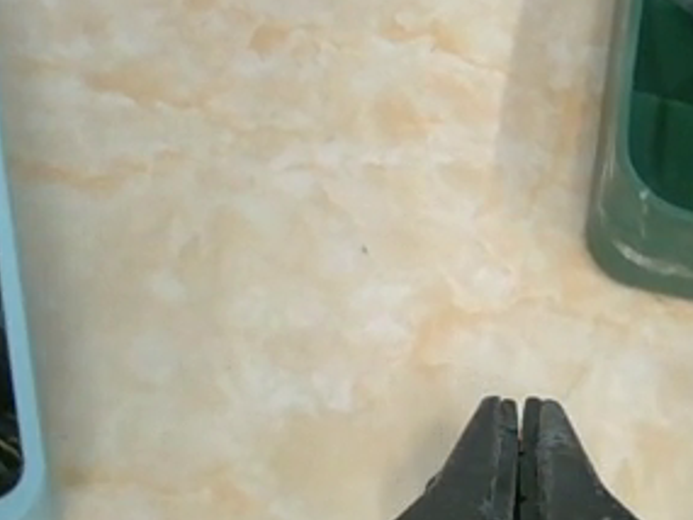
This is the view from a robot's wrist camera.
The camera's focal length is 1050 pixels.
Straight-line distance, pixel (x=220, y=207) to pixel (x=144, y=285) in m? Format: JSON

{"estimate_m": 0.047}

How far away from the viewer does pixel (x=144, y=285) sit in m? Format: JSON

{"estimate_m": 0.453}

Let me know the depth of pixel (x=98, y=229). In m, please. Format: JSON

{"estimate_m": 0.463}

